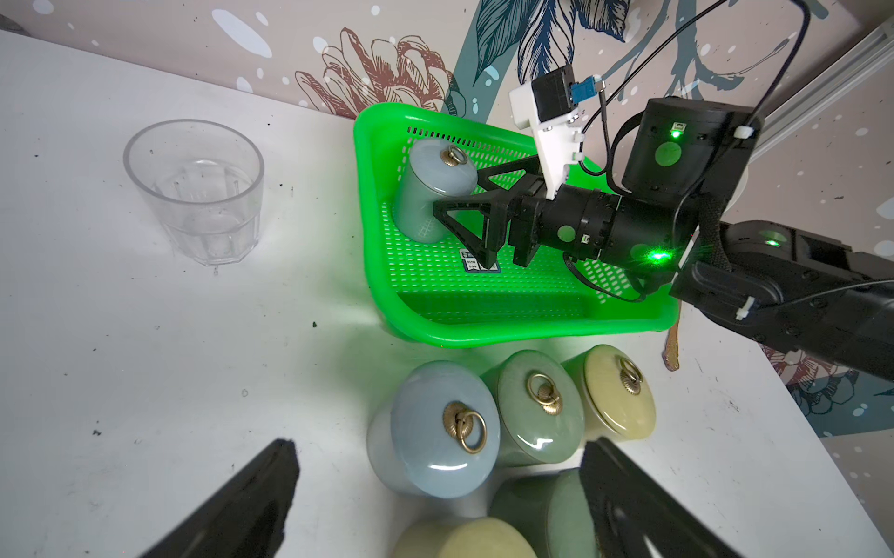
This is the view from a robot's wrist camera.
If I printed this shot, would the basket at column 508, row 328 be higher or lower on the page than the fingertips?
higher
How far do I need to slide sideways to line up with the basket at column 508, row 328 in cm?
right by 5.5
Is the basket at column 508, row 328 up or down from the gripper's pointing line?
down
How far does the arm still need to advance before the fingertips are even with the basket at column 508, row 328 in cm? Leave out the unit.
14.7
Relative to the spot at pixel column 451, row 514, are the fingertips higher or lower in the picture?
higher
